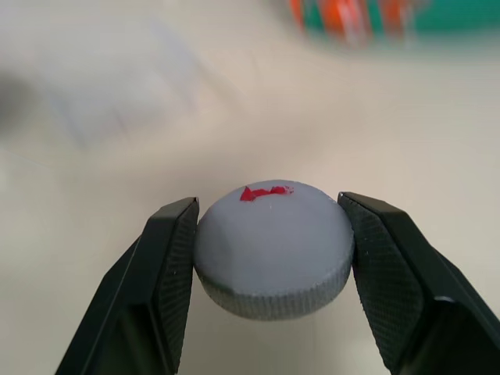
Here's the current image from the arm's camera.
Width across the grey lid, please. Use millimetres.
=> 43 mm
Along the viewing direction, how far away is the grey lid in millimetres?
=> 78 mm
